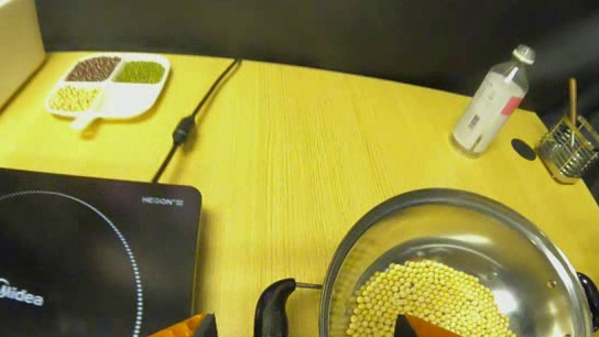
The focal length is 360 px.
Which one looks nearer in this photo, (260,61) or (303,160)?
(303,160)

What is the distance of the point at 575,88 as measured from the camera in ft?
1.448

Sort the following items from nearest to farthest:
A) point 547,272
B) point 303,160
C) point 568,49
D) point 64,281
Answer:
point 64,281 < point 547,272 < point 303,160 < point 568,49

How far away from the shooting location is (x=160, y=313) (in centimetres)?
19.9

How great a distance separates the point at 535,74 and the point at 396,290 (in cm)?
52.8

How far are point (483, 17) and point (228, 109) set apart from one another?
41.0cm

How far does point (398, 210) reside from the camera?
0.844 feet

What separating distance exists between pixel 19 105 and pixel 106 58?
156 millimetres

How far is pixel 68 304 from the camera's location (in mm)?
183

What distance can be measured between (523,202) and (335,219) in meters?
0.292

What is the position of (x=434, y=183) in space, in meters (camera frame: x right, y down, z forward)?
(0.165, 0.020, 0.410)

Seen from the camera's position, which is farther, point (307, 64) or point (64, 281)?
point (307, 64)

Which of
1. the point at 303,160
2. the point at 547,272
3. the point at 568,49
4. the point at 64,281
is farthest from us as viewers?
the point at 568,49

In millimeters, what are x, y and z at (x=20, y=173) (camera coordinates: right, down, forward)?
(-247, 4, 240)

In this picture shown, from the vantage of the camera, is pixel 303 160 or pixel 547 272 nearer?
pixel 547 272

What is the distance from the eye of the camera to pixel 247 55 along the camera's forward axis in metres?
0.509

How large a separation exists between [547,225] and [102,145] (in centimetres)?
58.6

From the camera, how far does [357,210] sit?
358 mm

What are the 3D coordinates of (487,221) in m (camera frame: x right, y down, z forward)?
(0.167, 0.054, 0.280)

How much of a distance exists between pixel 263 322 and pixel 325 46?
1.438ft

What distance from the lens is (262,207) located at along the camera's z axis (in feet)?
1.113

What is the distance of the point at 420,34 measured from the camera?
47.5cm

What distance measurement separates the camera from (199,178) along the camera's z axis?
0.349m
